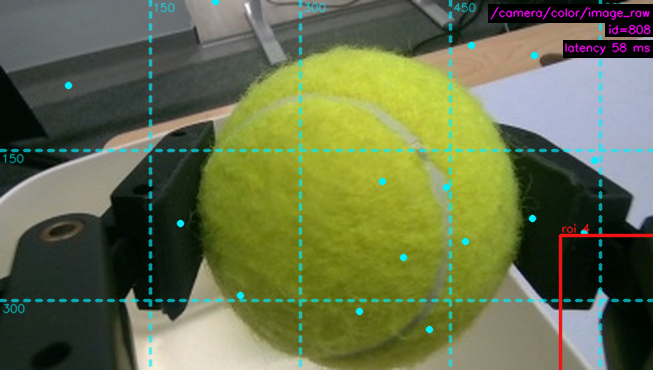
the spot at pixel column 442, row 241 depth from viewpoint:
0.072 meters
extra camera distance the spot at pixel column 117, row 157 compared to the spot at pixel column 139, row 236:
0.110 meters
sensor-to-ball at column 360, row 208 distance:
0.071 meters
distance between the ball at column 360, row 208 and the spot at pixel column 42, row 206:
0.179 meters
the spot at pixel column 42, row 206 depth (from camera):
0.183 meters
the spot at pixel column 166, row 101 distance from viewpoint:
1.498 meters
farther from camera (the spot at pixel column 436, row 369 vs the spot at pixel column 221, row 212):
The spot at pixel column 436, row 369
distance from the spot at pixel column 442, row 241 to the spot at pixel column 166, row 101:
1.594 meters
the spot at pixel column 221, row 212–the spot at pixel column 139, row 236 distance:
0.016 meters
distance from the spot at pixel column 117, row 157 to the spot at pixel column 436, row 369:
0.203 meters
